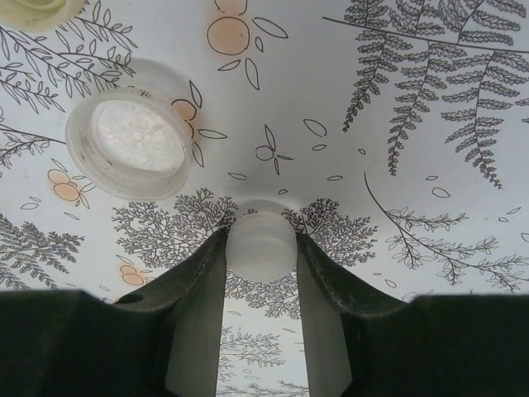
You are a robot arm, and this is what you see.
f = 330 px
[request] Turned a quarter turn clockwise, would the wider whitish cap at (x=133, y=145) sit above the small white bottle cap at (x=259, y=240) in the picture?
1: no 2: yes
[reply] 2
[request] If the camera had to dodge the wider whitish cap at (x=133, y=145), which way should it dodge, left or right?
1: right 2: left
[reply] 1
[request] Rotating the picture 90 degrees counterclockwise, which would sit farther left, the wider whitish cap at (x=133, y=145) or the small white bottle cap at (x=259, y=240)?
1: the small white bottle cap 2: the wider whitish cap
[reply] 2
